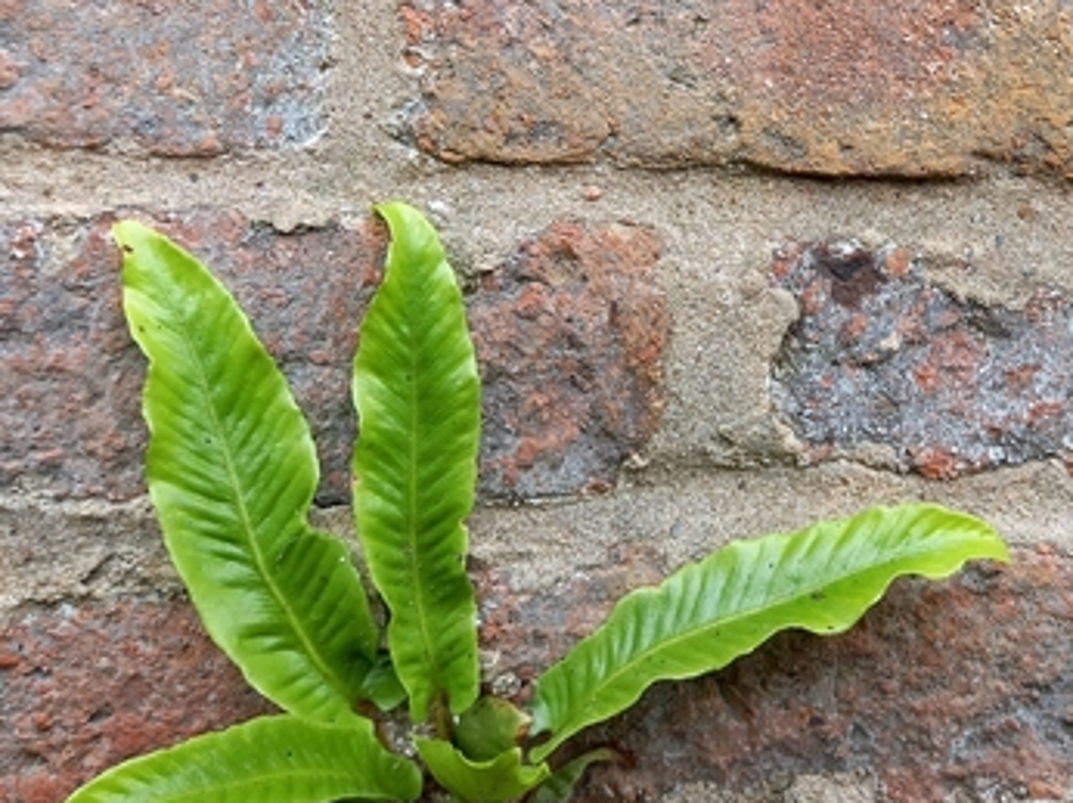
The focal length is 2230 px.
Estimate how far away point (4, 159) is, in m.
0.505
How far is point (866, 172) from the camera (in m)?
0.532
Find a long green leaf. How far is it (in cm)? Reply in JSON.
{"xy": [420, 466], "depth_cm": 50.1}
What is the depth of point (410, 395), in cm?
50.2
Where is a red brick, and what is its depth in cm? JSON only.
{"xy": [1055, 680], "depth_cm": 53.3}
